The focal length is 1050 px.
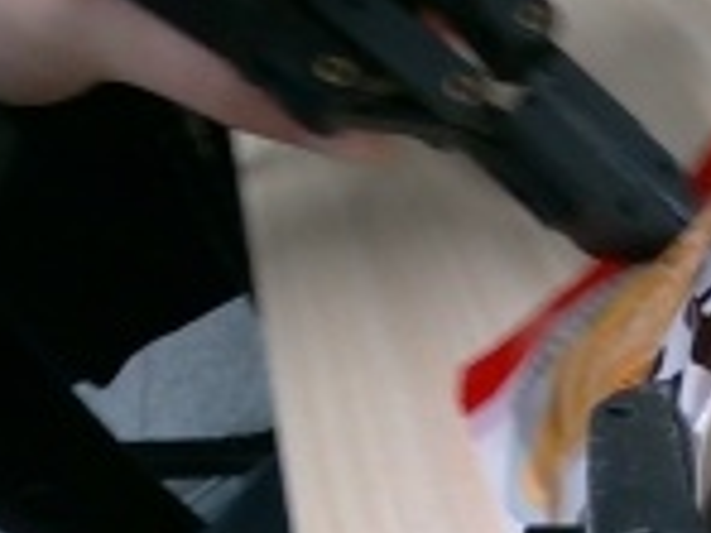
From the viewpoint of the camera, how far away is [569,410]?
0.562 ft

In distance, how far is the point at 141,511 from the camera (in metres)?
0.48

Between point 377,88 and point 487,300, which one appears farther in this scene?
point 487,300

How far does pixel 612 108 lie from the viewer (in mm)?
194

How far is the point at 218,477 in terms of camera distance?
142.1 cm

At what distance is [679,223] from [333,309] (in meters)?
0.11

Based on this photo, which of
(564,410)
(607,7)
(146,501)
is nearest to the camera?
(564,410)

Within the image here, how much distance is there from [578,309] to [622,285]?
0.038ft

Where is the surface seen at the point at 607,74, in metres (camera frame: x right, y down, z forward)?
(0.062, -0.048, 0.258)

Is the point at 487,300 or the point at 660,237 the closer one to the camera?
the point at 660,237

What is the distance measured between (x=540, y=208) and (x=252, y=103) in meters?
0.06

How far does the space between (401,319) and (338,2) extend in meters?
0.09

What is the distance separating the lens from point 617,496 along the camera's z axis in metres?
0.08

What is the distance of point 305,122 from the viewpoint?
0.20 metres

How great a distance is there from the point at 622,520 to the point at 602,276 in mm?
129

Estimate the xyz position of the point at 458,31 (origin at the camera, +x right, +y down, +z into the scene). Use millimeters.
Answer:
(20, -44, 201)

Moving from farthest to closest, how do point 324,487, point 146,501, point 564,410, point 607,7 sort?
point 146,501 → point 607,7 → point 324,487 → point 564,410

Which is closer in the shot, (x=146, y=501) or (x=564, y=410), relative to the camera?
(x=564, y=410)

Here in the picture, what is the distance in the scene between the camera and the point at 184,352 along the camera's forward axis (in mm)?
1657

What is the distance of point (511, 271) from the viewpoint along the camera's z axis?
9.23 inches

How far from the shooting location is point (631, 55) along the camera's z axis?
0.839ft

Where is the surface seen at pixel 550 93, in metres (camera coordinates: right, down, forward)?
(0.035, -0.031, 0.191)

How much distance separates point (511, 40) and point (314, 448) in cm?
10.4
